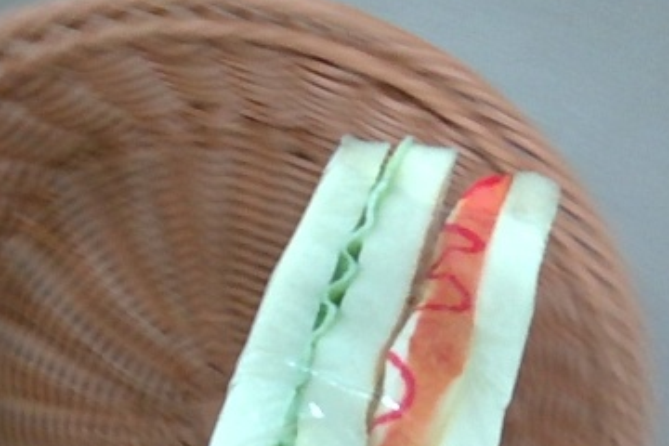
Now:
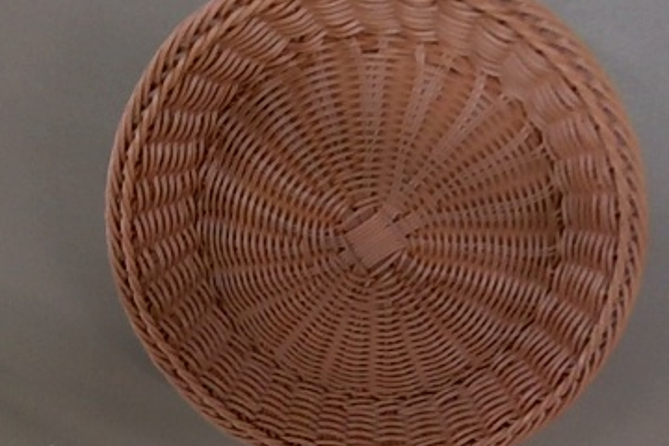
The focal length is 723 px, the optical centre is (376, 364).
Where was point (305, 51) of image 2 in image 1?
[208, 124]
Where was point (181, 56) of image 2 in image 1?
out of view
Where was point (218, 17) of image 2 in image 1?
[71, 25]
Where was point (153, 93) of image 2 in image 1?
out of view
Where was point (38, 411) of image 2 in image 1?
out of view
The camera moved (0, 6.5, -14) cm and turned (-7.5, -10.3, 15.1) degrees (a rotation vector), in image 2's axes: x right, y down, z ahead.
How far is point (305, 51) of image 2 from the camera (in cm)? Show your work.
Same point in image 1: (208, 124)
Lens distortion: small
Without the rotation = (208, 124) rotated by (7.5, 10.3, -15.1) degrees = (265, 62)
Parallax in x = 265 - 305 = -40 px
Pixels from centre = 265 - 376 = -111 px
Depth = (focal length * move right - pixels from centre * move ahead) / parallax = (723 * 0 - (-111) * (-14)) / (-40) = (0 - 1554) / (-40) = -1554 / (-40) = 38.9 cm
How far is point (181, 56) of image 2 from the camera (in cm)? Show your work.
Same point in image 1: out of view, so can't triangulate
Depth ≈ 36.0 cm
